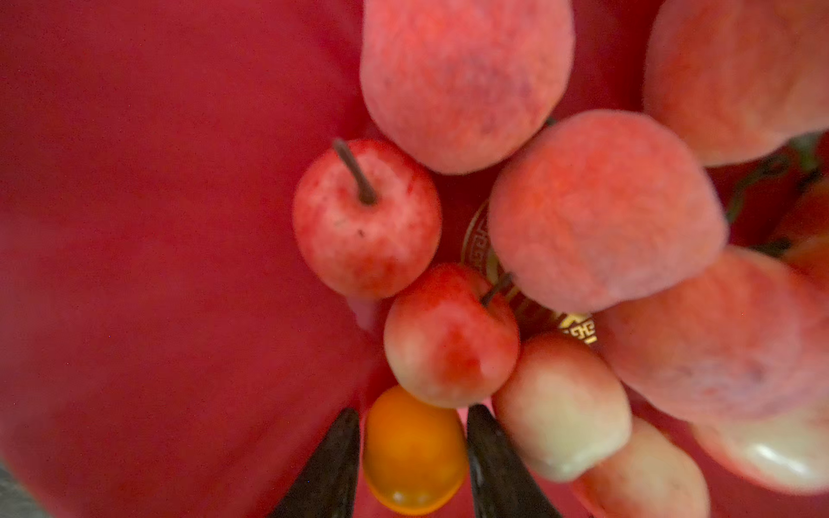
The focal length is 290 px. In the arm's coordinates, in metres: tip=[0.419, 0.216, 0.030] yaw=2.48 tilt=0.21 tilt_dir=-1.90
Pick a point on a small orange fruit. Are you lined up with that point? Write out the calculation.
Small orange fruit: pixel (413, 452)
Where the gripper would land: (415, 423)
Offset right in the image ≈ 0.001 m
Offset up in the image ≈ 0.004 m
Image right, in the arm's axes = (cos(yaw), sin(yaw)) = (cos(2.48), sin(2.48)) = (-0.789, 0.614)
Image up, in the arm's axes = (-sin(yaw), cos(yaw)) = (-0.614, -0.789)
Move = offset right * image right + offset up * image up = 0.001 * (-0.789, 0.614) + 0.004 * (-0.614, -0.789) = (-0.003, -0.003) m
New position = tip + move = (0.419, 0.216) + (-0.003, -0.003) = (0.416, 0.213) m
Length of the move = sqrt((-0.003)^2 + (-0.003)^2) = 0.004 m
Lined up (within 0.02 m)? 0.004 < 0.02, so yes
